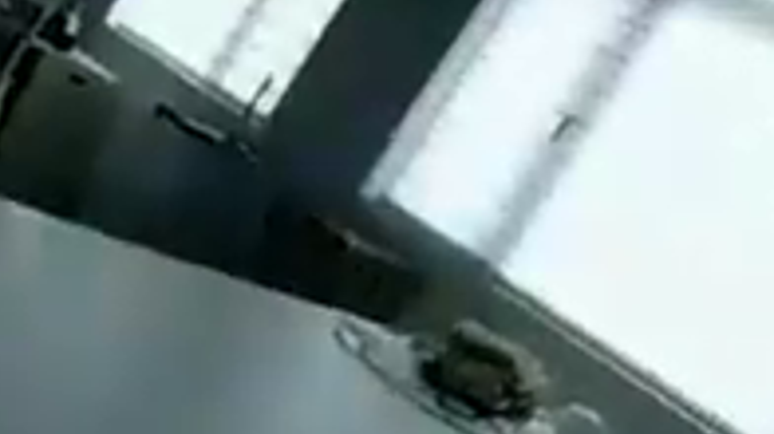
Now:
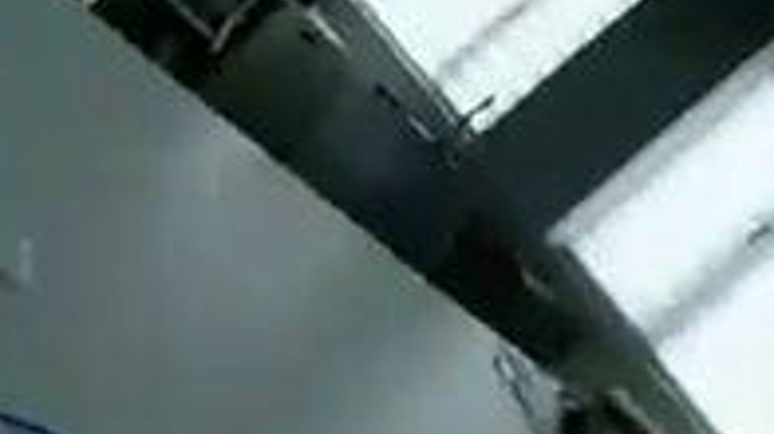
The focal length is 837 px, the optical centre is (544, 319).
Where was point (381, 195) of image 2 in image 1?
[178, 207]
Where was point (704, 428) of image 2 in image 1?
[566, 328]
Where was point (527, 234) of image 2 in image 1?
[338, 198]
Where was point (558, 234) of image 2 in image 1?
[372, 187]
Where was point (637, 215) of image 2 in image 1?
[442, 145]
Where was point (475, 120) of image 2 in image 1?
[259, 104]
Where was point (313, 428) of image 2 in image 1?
out of view
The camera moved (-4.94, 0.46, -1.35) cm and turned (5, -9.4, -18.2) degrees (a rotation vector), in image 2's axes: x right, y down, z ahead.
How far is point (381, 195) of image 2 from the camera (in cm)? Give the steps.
In image 1: (178, 207)
Lens distortion: too large to triangulate
Depth by eye ≈ 159.0 cm
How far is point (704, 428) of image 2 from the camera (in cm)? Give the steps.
In image 1: (566, 328)
Lens distortion: small
With the camera's turn undone = (566, 328) rotated by (-5, 9.4, 18.2) degrees = (688, 430)
Parallax in x = 688 − 704 = -16 px
Pixels from centre = 688 − 544 = 144 px
Depth = (focal length × move right − pixels from centre × move ahead) ÷ parallax = (837 × (-4.94) − 144 × (-1.35)) ÷ (-16) = (-4134.78 − (-194.4)) ÷ (-16) = -3940.38 ÷ (-16) = 246.3 cm
